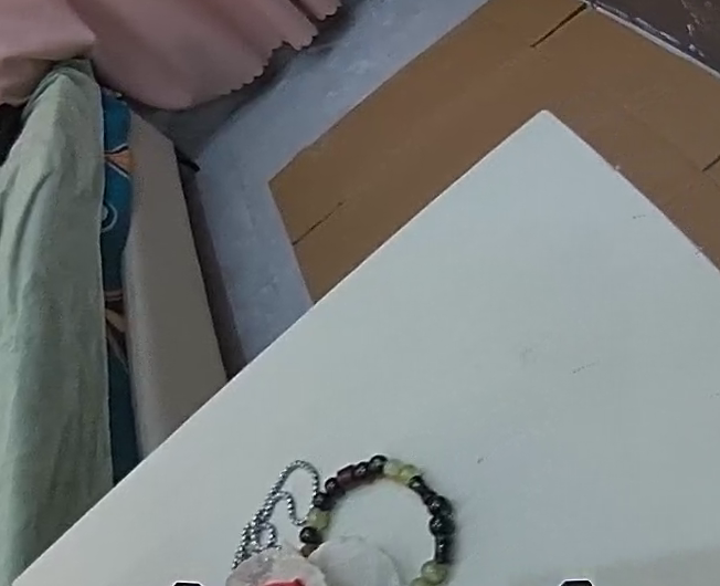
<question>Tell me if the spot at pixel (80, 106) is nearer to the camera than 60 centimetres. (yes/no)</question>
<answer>No.</answer>
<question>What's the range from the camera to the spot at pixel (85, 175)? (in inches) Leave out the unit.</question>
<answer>41</answer>
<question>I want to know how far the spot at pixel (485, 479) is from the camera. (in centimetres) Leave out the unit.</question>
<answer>22</answer>
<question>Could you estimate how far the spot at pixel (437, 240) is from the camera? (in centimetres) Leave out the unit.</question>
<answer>30</answer>
